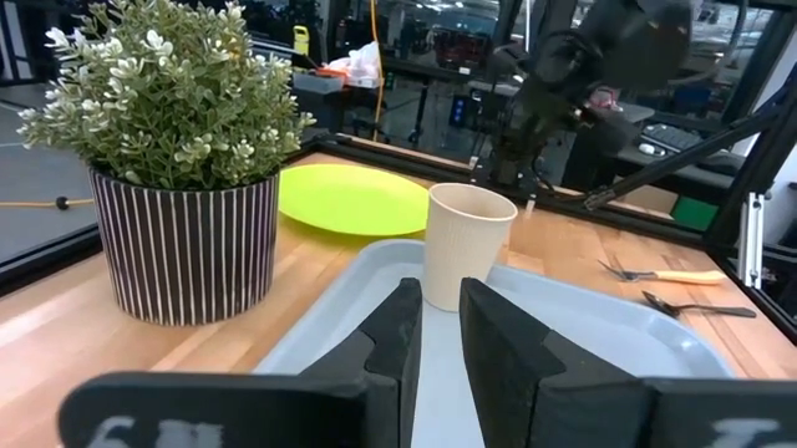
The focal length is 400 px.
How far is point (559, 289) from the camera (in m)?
0.44
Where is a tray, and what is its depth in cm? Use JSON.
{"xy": [640, 340], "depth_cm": 41.4}
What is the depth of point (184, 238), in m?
0.28
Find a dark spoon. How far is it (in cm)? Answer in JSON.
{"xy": [737, 311], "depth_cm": 49.7}
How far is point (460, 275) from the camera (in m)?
0.39
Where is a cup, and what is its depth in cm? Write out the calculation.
Pixel: (475, 244)
Edge pixels: (424, 244), (498, 251)
Apparent size = √((498 − 424)² + (251 − 244)²) = 74 px
Physical size ≈ 6.9 cm
Distance = focal length × physical size ÷ apparent size = 400 × 6.9 ÷ 74 = 37.3 cm
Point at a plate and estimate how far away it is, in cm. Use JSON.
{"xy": [353, 199], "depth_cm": 60.6}
